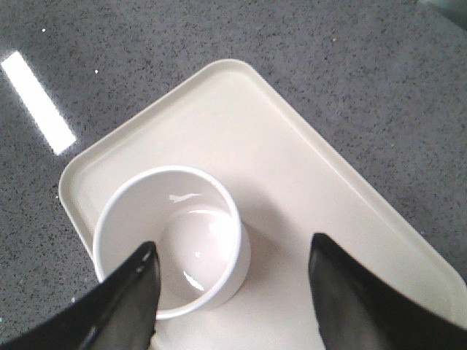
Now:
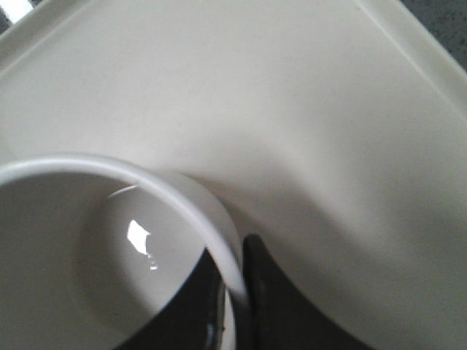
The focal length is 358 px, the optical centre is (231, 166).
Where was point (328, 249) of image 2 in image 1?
[279, 258]
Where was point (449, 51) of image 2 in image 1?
[341, 149]
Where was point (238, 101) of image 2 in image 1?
[228, 176]
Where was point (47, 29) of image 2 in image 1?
[121, 138]
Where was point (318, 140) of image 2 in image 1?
[272, 197]
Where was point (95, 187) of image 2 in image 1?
[150, 217]
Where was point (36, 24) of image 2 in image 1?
[116, 136]
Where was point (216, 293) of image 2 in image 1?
on the gripper
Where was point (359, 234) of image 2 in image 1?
[296, 249]
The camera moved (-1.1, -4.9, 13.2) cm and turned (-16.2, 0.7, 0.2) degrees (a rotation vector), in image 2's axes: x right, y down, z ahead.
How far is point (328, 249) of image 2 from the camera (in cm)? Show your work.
In image 1: (279, 258)
Lens distortion: small
Corrected for the turn = (279, 258) rotated by (16.2, -0.7, -0.2) degrees = (273, 155)
Parallax in y = 155 - 249 = -94 px
Pixels from centre = 155 - 166 = -11 px
Depth = (focal length · move down - pixels from centre · move ahead) / parallax = (358 · (-4.9) - (-11) · 13.2) / (-94) = (-1754.2 - (-145.2)) / (-94) = -1609 / (-94) = 17.1 cm
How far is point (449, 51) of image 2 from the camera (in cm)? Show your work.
In image 1: (341, 149)
Lens distortion: small
Corrected for the turn = (341, 149) rotated by (16.2, -0.7, -0.2) degrees = (342, 43)
Parallax in x = 342 - 449 = -107 px
Pixels from centre = 342 - 231 = 111 px
Depth = (focal length · move right - pixels from centre · move ahead) / parallax = (358 · (-1.1) - 111 · 13.2) / (-107) = (-393.8 - 1465.2) / (-107) = -1859 / (-107) = 17.4 cm
